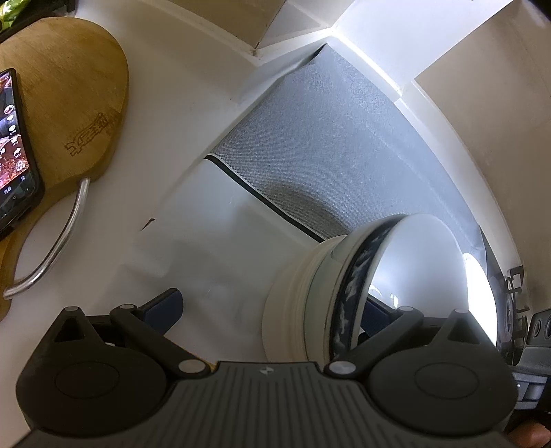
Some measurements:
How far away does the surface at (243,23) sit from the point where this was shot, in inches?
Around 5.9 inches.
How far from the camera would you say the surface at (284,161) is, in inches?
7.6 inches, roughly.
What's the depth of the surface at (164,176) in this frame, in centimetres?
About 14.6 centimetres.
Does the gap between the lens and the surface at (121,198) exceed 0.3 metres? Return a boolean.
false
